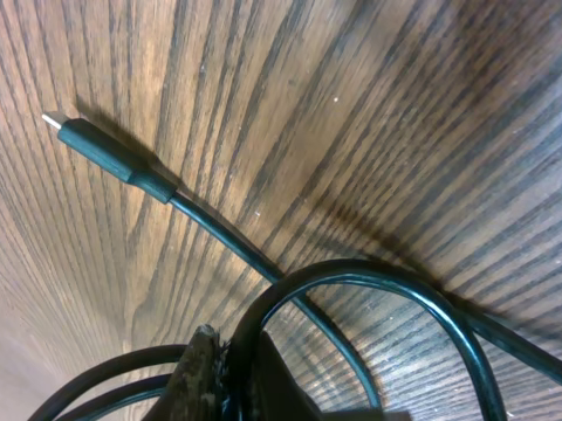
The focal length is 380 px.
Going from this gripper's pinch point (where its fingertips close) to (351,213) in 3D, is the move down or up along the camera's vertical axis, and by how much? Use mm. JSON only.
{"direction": "up", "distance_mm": 34}

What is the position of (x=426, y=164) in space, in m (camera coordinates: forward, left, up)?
(0.076, -0.028, 0.009)

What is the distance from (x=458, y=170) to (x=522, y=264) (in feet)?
0.08

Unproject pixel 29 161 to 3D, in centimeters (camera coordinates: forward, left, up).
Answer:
(14.1, 9.9, 1.9)

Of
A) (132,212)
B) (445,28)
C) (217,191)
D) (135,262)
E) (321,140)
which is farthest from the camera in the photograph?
(135,262)

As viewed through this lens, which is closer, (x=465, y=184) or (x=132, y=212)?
(x=465, y=184)

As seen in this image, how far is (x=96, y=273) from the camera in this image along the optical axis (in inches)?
7.15

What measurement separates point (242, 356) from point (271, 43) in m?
0.06

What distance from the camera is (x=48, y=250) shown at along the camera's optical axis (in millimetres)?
192

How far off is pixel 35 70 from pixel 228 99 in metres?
0.07

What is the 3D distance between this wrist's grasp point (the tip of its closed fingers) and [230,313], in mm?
56

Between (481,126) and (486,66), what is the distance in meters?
0.01

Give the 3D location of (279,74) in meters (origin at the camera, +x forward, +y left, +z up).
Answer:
(0.076, 0.000, 0.027)

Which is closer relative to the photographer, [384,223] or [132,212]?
[384,223]

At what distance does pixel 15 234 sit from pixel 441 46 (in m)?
0.22

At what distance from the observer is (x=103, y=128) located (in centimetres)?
10.9

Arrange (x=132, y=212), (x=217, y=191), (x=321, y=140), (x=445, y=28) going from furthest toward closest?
(x=132, y=212)
(x=217, y=191)
(x=321, y=140)
(x=445, y=28)

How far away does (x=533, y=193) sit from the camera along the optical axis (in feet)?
0.24

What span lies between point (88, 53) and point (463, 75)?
86 millimetres

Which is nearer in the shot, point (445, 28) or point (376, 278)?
point (445, 28)

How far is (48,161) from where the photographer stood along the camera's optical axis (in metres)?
0.14

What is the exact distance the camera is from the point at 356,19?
0.212ft

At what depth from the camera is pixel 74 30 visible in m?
0.09

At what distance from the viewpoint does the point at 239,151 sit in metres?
0.09

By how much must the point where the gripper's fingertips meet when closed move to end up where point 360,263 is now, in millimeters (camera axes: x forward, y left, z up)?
(1, -28, 21)

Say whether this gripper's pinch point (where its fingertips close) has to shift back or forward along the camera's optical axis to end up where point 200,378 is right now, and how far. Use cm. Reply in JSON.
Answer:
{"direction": "back", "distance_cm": 2.9}

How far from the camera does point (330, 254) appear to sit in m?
0.10
